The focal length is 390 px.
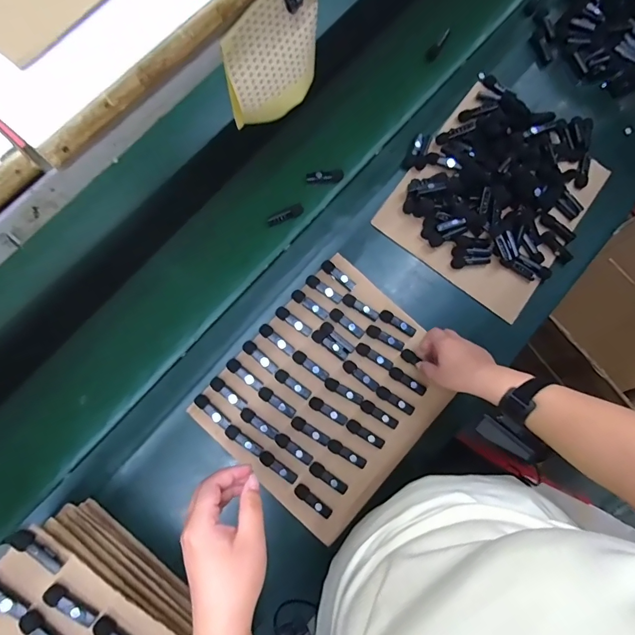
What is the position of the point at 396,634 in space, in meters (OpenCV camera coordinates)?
(0.051, 0.205, 0.255)

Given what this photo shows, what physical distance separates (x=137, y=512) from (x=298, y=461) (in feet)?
0.830

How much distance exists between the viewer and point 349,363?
63.1 cm

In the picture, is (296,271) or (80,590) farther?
(296,271)

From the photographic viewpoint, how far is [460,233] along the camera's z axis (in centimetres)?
65.7

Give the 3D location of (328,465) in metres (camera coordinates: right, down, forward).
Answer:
(0.017, 0.227, 0.604)

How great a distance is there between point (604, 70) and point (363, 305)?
0.653 metres

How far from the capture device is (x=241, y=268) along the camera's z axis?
0.689 m

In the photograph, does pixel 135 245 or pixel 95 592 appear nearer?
pixel 95 592

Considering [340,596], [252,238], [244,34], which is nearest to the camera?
[244,34]

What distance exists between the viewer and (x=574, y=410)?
399mm

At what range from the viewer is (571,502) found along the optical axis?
0.766m

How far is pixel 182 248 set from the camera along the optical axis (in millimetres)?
766

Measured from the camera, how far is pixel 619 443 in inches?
14.02

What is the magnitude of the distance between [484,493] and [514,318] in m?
0.333

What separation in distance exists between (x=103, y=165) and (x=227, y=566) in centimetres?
30.5

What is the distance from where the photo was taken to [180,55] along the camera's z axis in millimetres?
228

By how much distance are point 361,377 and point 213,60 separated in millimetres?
475

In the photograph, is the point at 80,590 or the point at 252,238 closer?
the point at 80,590

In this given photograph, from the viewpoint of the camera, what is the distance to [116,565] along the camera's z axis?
1.670ft

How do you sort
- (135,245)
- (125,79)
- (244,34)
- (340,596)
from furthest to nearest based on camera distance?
(135,245)
(340,596)
(244,34)
(125,79)

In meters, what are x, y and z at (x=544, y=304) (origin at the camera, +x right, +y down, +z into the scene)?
(0.391, -0.023, 0.681)

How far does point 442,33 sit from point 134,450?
918 mm
